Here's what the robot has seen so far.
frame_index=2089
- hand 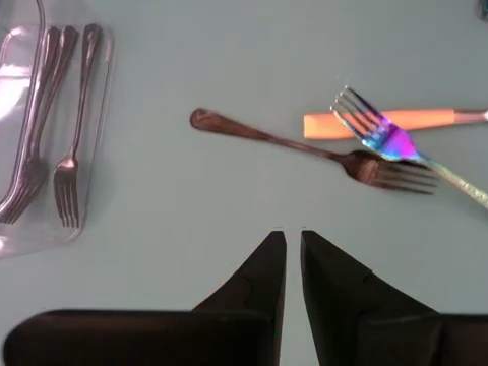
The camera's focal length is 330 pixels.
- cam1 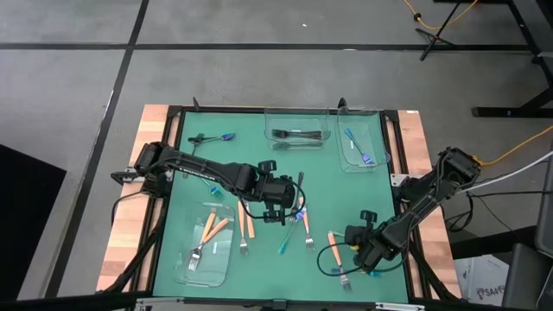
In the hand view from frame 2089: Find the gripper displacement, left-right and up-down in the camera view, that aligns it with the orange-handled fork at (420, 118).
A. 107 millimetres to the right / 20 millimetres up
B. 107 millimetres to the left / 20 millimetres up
A
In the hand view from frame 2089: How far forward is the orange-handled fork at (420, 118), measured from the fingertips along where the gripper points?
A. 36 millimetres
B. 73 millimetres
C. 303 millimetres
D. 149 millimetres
D
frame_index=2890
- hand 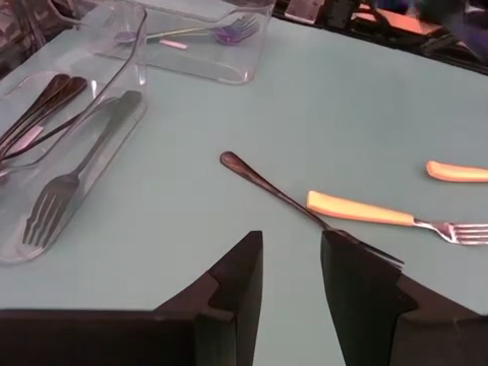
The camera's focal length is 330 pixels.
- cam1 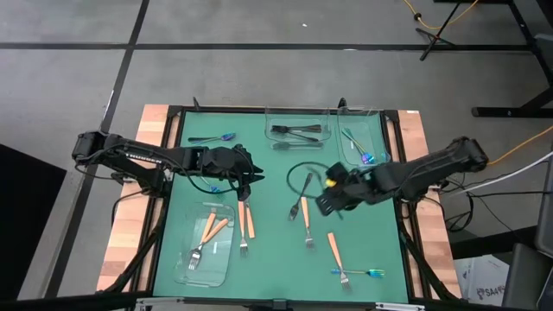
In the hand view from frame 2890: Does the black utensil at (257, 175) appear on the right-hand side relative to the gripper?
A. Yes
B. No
B
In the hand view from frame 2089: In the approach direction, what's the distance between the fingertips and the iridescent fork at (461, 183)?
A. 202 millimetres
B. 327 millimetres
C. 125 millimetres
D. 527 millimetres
C
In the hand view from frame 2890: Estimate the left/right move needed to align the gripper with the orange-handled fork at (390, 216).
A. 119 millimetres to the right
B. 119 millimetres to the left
A
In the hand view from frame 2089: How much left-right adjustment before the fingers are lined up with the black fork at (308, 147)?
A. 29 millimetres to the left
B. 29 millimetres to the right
B
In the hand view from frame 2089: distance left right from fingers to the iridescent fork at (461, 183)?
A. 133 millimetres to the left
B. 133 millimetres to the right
B
